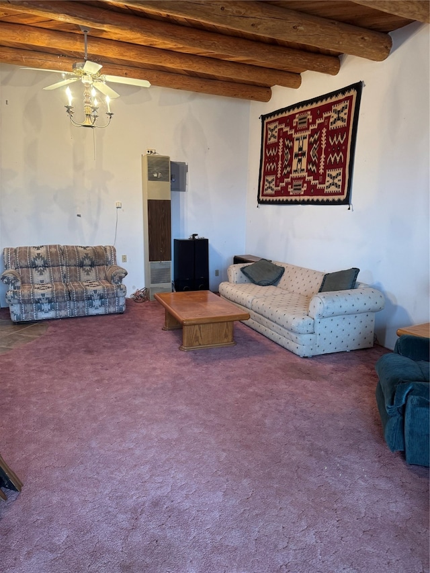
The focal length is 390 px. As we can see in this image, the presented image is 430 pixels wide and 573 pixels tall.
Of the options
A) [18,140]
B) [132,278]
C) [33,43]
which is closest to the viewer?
[33,43]

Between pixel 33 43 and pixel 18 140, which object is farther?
pixel 18 140

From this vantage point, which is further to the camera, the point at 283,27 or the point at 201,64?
the point at 201,64

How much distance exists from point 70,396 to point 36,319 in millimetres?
2080

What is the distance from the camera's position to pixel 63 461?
6.93 ft

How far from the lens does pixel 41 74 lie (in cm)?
485

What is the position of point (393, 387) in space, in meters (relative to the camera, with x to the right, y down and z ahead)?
(0.97, 0.55, 2.12)

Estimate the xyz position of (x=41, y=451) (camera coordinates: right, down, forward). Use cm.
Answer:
(-97, 92, 219)

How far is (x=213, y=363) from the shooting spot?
3.46 meters

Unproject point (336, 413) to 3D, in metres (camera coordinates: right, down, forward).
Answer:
(0.83, 0.86, 2.66)

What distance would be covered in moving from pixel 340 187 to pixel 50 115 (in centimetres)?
371

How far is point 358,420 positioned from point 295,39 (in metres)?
3.14

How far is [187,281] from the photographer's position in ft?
18.8

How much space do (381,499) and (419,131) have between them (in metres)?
2.97

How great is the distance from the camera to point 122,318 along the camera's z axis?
4.76 meters

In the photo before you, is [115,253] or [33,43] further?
[115,253]

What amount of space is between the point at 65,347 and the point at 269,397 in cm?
205

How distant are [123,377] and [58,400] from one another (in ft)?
1.78

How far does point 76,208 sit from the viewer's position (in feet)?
17.4

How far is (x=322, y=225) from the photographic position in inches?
182

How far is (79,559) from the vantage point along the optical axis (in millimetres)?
1537

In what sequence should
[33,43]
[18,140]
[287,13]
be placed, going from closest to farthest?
[287,13] < [33,43] < [18,140]

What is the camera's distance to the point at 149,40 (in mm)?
3963
